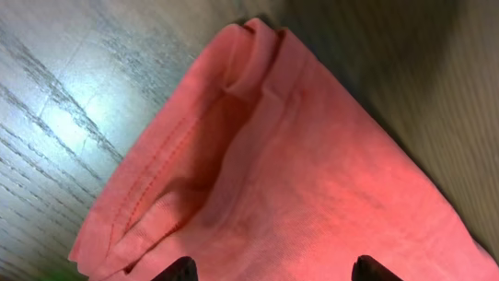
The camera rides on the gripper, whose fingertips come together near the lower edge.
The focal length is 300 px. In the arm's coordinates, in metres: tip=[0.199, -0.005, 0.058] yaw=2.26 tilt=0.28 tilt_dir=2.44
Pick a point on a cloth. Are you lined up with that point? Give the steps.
Cloth: pixel (266, 185)
Going straight down, the gripper lands at: (237, 178)
Gap right in the image ≈ 0.016 m
Gap up in the image ≈ -0.006 m
Image right, in the arm's axes = (cos(yaw), sin(yaw)) = (cos(2.26), sin(2.26)) = (-0.636, 0.772)
Image up, in the arm's axes = (-sin(yaw), cos(yaw)) = (-0.772, -0.636)
Move = gap right × image right + gap up × image up = 0.016 × (-0.636, 0.772) + (-0.006) × (-0.772, -0.636) = (-0.006, 0.016) m
Goal = tip + move = (0.199, -0.005) + (-0.006, 0.016) = (0.193, 0.011) m
Distance to move = √((-0.006)² + 0.016²) = 0.017 m
Lined up (within 0.02 m)? 0.017 < 0.02, so yes
